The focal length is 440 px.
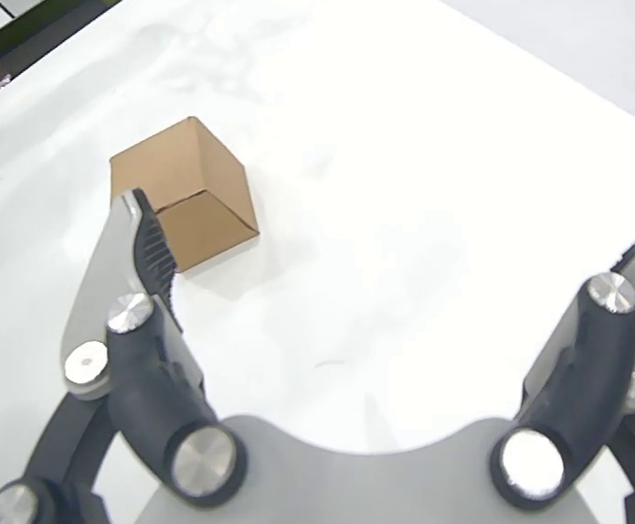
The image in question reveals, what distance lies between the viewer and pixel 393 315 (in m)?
0.32

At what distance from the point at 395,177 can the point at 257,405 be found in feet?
0.65

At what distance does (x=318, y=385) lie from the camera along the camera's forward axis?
331mm

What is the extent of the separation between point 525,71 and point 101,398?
37.9cm

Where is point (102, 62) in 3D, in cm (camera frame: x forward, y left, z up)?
(58.2, 29.1, 26.4)

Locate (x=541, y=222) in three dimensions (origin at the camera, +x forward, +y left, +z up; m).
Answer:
(0.295, -0.160, 0.026)

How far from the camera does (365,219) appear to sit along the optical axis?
0.36 m

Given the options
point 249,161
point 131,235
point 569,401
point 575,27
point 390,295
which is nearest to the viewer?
point 569,401

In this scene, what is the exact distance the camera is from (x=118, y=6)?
624 mm

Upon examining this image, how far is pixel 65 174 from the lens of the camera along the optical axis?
526mm

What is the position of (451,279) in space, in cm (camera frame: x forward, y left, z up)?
(31.3, -9.5, -1.3)

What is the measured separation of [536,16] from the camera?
105.3 centimetres

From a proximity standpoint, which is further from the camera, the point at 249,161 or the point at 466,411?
the point at 249,161

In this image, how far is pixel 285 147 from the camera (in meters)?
0.42

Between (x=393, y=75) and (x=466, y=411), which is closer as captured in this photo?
(x=466, y=411)

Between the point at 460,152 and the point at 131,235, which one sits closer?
the point at 131,235

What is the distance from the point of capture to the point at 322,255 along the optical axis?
36.4 cm

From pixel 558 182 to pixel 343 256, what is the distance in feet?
0.58

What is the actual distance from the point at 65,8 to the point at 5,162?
0.64 m

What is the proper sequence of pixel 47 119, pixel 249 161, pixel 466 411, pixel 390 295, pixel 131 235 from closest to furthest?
pixel 131 235, pixel 466 411, pixel 390 295, pixel 249 161, pixel 47 119

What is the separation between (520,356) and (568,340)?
226 millimetres

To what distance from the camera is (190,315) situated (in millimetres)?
398

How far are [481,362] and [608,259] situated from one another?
4.33 inches
